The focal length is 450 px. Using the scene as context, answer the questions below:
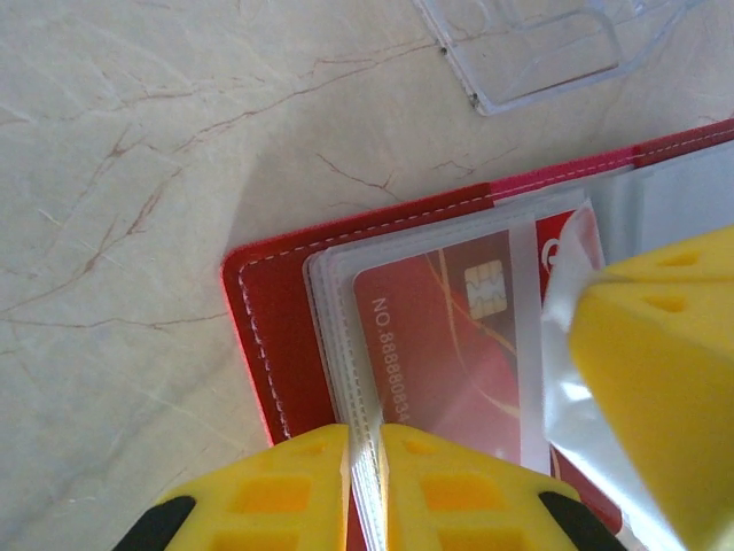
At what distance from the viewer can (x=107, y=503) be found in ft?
0.256

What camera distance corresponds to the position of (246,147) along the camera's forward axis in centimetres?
8.0

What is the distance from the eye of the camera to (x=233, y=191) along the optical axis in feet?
0.263

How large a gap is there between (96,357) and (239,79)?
0.053 m

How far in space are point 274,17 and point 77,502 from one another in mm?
90

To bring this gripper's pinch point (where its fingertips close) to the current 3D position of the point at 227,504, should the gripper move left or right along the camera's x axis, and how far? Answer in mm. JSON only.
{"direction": "left", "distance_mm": 19}

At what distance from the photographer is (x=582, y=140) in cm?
12.4

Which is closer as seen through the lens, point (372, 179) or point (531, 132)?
point (372, 179)

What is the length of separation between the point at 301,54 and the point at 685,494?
0.092 meters

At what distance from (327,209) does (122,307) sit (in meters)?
0.041

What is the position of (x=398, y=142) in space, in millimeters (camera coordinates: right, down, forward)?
(8, -28, 95)

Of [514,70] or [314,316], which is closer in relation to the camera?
[314,316]

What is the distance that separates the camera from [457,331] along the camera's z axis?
9.3 cm

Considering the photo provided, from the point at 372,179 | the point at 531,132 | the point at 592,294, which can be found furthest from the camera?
the point at 531,132

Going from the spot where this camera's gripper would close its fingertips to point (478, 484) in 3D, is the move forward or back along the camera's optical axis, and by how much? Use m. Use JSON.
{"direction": "back", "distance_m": 0.023}

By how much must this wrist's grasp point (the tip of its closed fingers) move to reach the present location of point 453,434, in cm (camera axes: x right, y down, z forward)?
(1.9, -0.1, 0.5)

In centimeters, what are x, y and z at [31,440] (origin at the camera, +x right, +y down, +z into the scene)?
(-5.2, 2.6, 7.1)

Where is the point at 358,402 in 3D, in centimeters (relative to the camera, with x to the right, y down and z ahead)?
(0.0, 2.4, 8.8)

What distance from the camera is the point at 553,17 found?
0.111 m

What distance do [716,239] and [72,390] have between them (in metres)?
0.109

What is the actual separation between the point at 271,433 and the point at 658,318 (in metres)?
0.069

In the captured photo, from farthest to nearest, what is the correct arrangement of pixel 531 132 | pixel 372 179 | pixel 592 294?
pixel 531 132 > pixel 372 179 > pixel 592 294

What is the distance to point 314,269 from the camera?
83 mm

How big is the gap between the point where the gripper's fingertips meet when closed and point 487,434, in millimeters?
29

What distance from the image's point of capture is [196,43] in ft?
0.241

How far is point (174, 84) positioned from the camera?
0.240 feet
